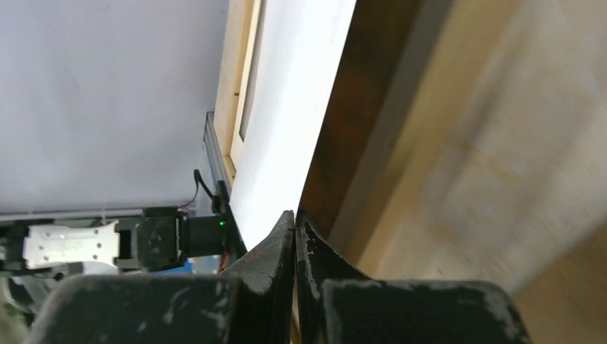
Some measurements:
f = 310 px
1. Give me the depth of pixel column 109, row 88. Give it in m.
0.582 m
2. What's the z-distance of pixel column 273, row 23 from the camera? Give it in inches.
12.5 in
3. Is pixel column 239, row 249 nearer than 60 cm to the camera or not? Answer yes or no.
yes
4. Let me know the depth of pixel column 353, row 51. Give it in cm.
20.2 cm
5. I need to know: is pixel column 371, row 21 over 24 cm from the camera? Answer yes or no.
no
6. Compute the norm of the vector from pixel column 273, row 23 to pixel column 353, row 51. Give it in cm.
15.3 cm
